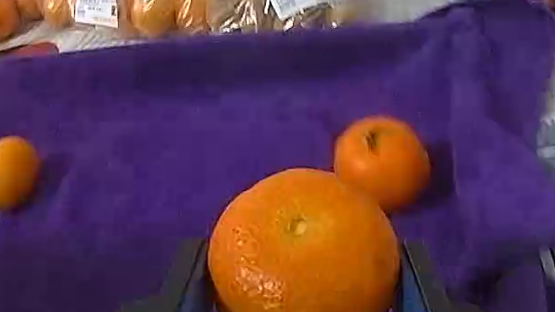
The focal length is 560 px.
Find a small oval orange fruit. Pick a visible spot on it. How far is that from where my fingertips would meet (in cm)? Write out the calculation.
Where the fingertips would meet: at (307, 268), depth ≈ 12.9 cm
Small oval orange fruit: at (379, 154), depth ≈ 22.9 cm
Ahead = object depth − fingertip depth = 22.9 − 12.9 = 10.0 cm
Right of the fingertips ≈ 3.1 cm
Down from the fingertips ≈ -2.0 cm
Total distance = √(ahead² + right² + down²) = √(10.0² + 3.1² + (-2.0)²) = 10.7 cm
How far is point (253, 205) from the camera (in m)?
0.112
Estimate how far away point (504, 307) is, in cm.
17.6
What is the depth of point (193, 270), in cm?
10.4
